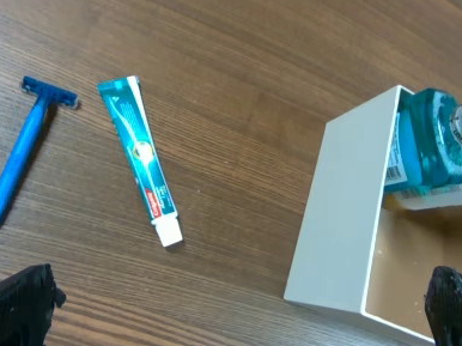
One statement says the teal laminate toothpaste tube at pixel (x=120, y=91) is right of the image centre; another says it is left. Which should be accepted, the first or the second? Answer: the second
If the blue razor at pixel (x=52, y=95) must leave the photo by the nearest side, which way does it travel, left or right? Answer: left
